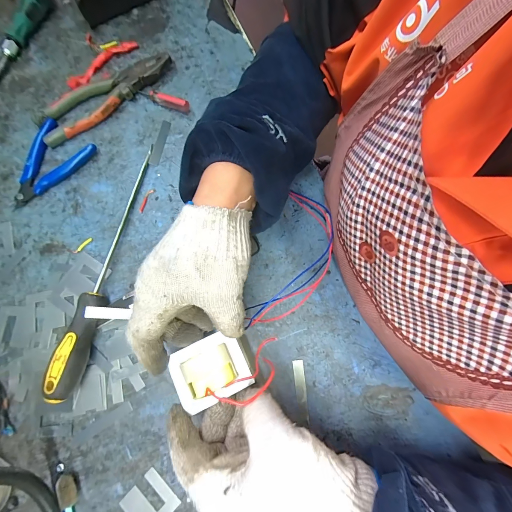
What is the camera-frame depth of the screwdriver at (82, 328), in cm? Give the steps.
Edge pixels: (153, 145), (51, 403)
Physical span across the view: about 31.4 cm
Span in the image = sqrt((153 - 51)^2 + (403 - 145)^2) = 277 px
Focal length: about 270 px
Distance = focal length * physical span / span in the image = 270 * 31.4 / 277 = 30.6 cm
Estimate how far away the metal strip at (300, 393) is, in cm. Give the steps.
Edge pixels: (297, 359), (305, 427)
Physical span across the view: about 7.2 cm
Span in the image = sqrt((305 - 297)^2 + (427 - 359)^2) = 68 px
Distance = focal length * physical span / span in the image = 270 * 7.2 / 68 = 28.6 cm
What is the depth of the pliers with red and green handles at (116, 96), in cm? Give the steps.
Edge pixels: (48, 133), (165, 71)
Physical span across the view: about 17.6 cm
Span in the image = sqrt((165 - 48)^2 + (133 - 71)^2) = 132 px
Distance = focal length * physical span / span in the image = 270 * 17.6 / 132 = 36.0 cm
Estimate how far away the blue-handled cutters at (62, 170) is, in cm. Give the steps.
Edge pixels: (16, 206), (95, 146)
Physical span across the view: about 12.6 cm
Span in the image = sqrt((95 - 16)^2 + (206 - 146)^2) = 99 px
Distance = focal length * physical span / span in the image = 270 * 12.6 / 99 = 34.4 cm
